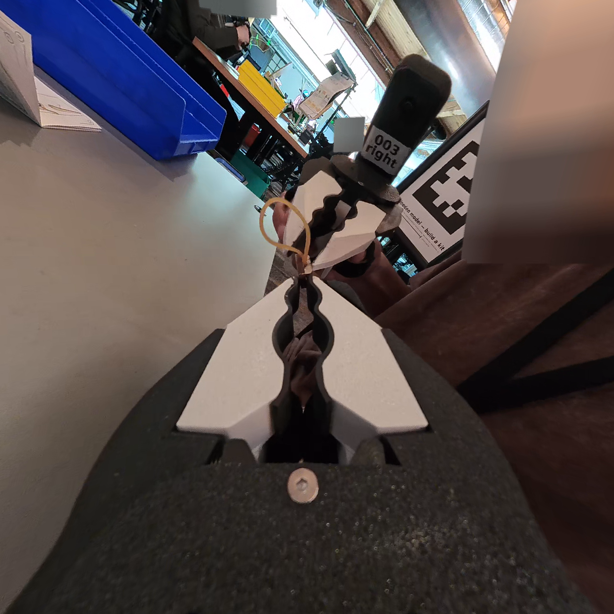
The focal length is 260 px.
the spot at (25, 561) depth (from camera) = 0.108 m
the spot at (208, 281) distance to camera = 0.308 m
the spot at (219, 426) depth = 0.064 m
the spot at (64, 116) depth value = 0.315 m
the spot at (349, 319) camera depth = 0.102 m
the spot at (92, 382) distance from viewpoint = 0.165 m
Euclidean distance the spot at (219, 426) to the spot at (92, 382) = 0.154 m
